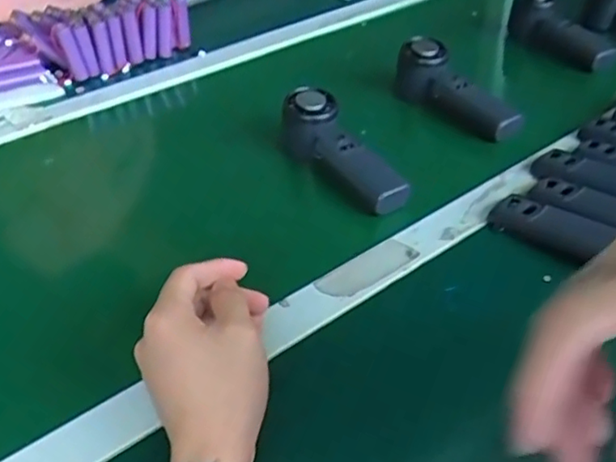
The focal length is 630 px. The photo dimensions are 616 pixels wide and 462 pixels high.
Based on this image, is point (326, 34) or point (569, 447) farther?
point (326, 34)

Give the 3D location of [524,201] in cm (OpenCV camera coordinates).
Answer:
(18.2, -2.5, 53.6)

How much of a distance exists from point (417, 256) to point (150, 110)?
504 millimetres

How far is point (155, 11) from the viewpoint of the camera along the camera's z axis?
0.798 meters

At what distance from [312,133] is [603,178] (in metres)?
0.264

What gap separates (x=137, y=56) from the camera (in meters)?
0.809

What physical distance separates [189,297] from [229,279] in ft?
0.126

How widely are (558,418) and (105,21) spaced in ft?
2.337

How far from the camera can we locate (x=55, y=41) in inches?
29.84

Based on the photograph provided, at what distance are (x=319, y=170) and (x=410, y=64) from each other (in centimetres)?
18.9

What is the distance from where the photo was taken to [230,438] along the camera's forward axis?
12.93 inches

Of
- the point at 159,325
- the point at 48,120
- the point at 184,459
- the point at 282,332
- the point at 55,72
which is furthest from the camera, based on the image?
the point at 55,72

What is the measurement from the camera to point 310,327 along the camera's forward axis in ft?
1.506

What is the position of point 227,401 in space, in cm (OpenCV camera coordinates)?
(-4.3, 9.2, 34.0)

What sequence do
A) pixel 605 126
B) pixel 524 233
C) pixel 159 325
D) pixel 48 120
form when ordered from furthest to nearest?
pixel 48 120
pixel 605 126
pixel 524 233
pixel 159 325

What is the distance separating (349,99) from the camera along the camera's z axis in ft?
2.492

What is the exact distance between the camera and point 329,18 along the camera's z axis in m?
0.809

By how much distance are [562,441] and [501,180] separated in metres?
0.385

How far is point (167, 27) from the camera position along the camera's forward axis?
816mm

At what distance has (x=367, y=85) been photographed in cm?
75.2

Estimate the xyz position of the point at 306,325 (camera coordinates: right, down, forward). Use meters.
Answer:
(-0.001, 0.069, 0.460)

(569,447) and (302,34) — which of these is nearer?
(569,447)

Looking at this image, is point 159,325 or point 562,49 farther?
point 562,49
